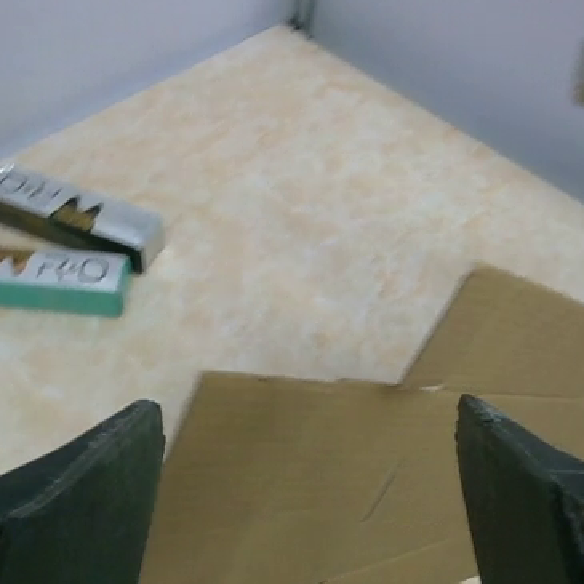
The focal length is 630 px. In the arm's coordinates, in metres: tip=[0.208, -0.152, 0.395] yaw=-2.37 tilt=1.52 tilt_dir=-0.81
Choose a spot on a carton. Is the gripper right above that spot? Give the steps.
Carton: at (317, 485)
Spot straight below the gripper: (281, 513)
Offset right in the picture ~ 0.012 m
Offset up in the picture ~ 0.009 m
Picture right, in the arm's axes = (cos(yaw), sin(yaw)) = (cos(-2.37), sin(-2.37)) = (-0.717, -0.697)
Picture up, in the arm's axes = (-sin(yaw), cos(yaw)) = (0.697, -0.717)
Move = offset right * picture right + offset up * picture up = 0.012 * (-0.717, -0.697) + 0.009 * (0.697, -0.717) = (-0.002, -0.015) m
Goal = tip + move = (0.208, -0.152) + (-0.002, -0.015) = (0.206, -0.167) m
Length of the move = sqrt((-0.002)**2 + (-0.015)**2) = 0.015 m
Lined up (within 0.02 m)? 0.015 < 0.02, so yes
